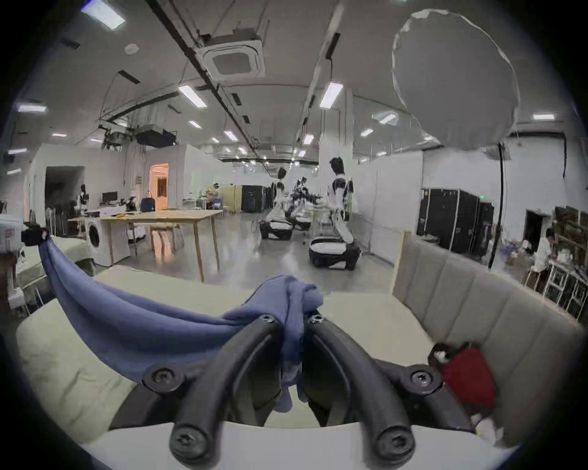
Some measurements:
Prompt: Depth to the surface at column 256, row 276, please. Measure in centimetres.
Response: About 206.2cm.

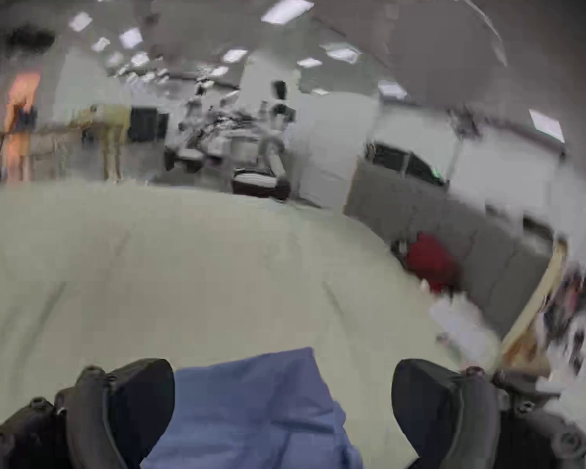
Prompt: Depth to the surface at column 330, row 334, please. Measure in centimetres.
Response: About 39.4cm.

